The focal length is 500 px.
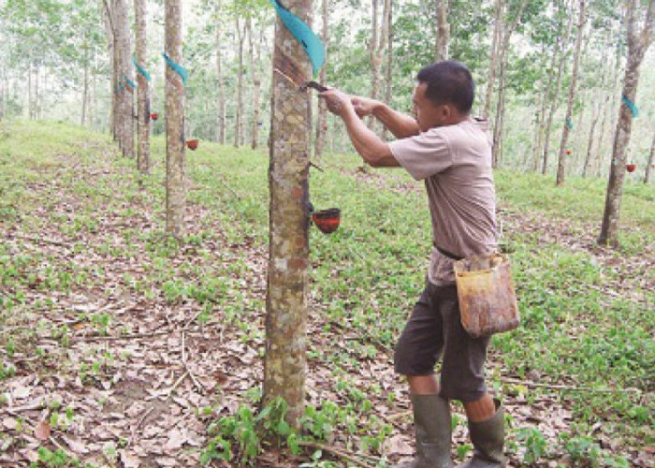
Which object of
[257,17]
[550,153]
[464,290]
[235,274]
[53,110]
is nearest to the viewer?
[464,290]

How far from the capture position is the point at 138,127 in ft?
36.8

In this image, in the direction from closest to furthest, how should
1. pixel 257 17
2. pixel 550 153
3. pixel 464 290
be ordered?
pixel 464 290, pixel 257 17, pixel 550 153

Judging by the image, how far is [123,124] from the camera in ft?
45.8

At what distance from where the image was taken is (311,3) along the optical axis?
112 inches

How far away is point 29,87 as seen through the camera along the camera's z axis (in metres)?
34.9

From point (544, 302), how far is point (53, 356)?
5.25 m

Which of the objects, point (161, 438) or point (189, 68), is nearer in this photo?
point (161, 438)

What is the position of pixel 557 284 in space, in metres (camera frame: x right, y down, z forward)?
(3.11, 0.68, 6.75)

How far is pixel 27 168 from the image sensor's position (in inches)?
421

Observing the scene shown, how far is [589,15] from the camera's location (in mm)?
20625

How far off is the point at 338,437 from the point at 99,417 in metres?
1.61

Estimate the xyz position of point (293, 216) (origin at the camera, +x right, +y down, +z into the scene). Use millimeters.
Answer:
(-204, -103, 2969)

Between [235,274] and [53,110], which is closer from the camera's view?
[235,274]

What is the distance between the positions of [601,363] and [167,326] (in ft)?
13.4

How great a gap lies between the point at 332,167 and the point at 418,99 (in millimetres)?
13297

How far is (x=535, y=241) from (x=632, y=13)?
13.9 ft

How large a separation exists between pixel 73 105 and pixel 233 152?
62.1m

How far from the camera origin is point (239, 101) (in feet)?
68.9

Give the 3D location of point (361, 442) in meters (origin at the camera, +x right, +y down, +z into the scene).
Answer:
(0.22, 1.36, 3.26)

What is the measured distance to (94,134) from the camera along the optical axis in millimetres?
22250

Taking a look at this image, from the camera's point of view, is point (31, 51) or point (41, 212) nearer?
point (41, 212)

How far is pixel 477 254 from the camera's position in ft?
9.18
